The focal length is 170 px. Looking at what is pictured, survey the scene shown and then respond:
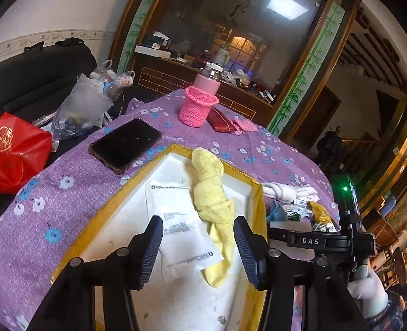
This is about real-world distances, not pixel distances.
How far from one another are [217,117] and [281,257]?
1.689 ft

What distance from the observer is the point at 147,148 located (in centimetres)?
30.4

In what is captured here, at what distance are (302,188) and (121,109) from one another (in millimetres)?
1039

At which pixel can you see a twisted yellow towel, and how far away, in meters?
(208,189), 0.232 meters

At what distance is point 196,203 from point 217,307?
0.474 ft

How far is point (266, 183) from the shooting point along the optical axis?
34.7cm

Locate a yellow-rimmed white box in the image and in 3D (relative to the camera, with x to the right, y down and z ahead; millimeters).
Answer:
(158, 159), at (-70, -10, 254)

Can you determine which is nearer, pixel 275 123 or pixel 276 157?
pixel 276 157

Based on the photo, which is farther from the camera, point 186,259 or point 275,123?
point 275,123

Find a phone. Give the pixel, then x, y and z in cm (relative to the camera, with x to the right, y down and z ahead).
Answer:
(124,142), at (-14.1, -4.2, 27.7)

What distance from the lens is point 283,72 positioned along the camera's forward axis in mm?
1147

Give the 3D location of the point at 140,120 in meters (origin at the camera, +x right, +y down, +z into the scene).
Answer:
(-0.141, -0.103, 0.350)

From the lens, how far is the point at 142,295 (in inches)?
4.89

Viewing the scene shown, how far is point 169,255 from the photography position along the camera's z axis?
0.169 metres

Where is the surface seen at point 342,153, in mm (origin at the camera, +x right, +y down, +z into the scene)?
(2724, -276, 2475)

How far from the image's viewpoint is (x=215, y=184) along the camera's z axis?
23.5 cm

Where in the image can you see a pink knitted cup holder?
(198, 106)

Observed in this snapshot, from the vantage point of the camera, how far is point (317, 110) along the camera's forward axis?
3739mm

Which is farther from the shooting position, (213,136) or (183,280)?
(213,136)

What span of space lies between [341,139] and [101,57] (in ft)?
12.460

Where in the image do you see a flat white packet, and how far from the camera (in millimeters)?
(184, 241), 191 millimeters

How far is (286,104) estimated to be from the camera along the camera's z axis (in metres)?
1.289
